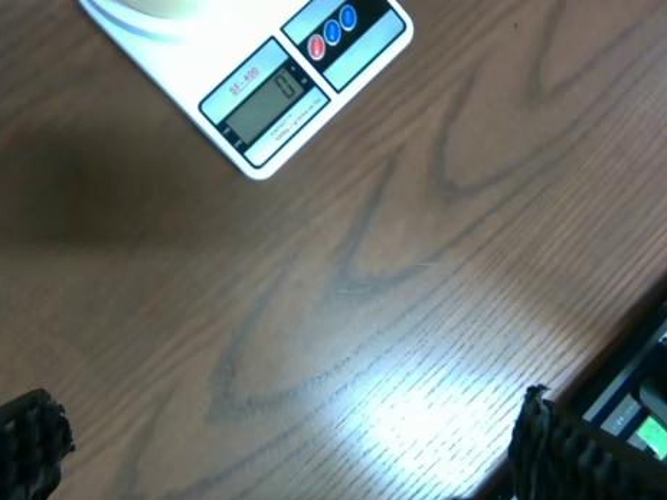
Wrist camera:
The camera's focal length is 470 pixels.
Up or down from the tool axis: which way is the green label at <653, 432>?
Down

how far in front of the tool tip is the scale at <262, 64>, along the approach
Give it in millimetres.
About 250mm

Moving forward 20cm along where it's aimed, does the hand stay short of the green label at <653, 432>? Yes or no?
No

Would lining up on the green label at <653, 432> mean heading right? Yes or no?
Yes

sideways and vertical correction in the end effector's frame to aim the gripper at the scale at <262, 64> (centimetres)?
Left by 1.9cm; up by 5.3cm

